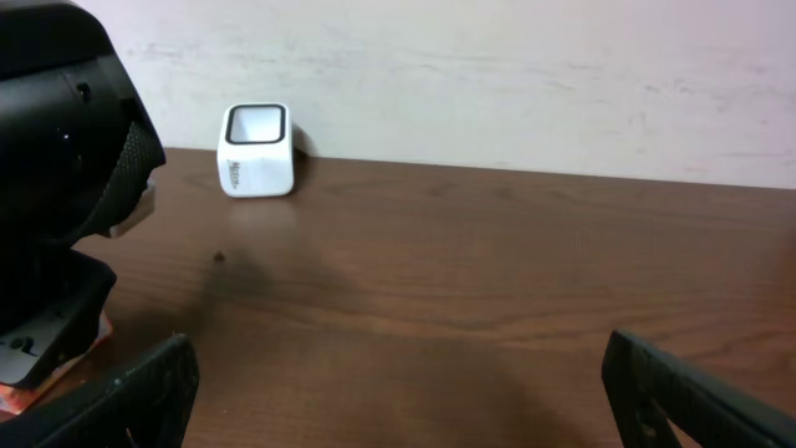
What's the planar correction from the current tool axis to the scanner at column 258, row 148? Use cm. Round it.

left 16 centimetres / down 5 centimetres

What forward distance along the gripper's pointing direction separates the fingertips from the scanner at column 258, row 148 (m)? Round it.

0.40 metres

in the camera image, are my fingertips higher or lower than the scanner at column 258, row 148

lower

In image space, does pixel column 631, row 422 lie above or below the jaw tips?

below

